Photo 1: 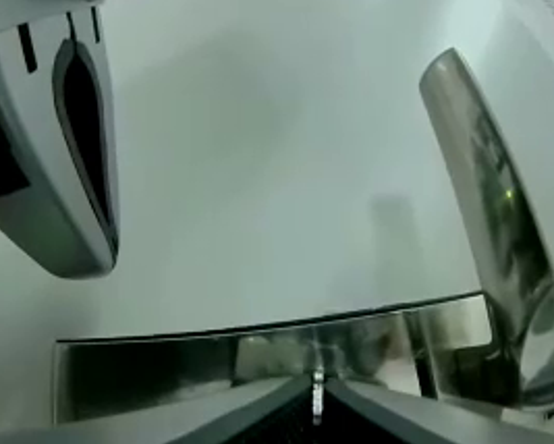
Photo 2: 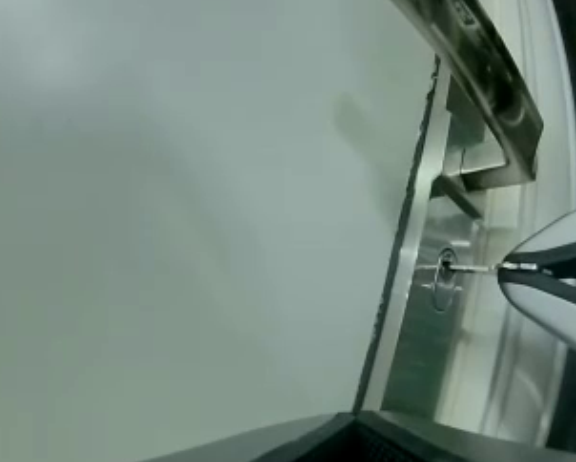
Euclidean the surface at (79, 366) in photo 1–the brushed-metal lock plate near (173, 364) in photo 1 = 2.2 in
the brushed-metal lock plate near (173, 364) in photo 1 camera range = 5.5 in
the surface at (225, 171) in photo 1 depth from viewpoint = 7.3 in
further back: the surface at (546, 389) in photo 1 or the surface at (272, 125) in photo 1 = the surface at (272, 125) in photo 1
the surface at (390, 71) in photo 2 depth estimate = 6.2 in
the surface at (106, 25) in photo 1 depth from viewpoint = 11.2 in
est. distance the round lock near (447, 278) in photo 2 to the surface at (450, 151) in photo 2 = 3.0 in
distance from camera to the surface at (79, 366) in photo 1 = 5.7 in
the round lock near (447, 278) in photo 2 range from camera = 5.8 in
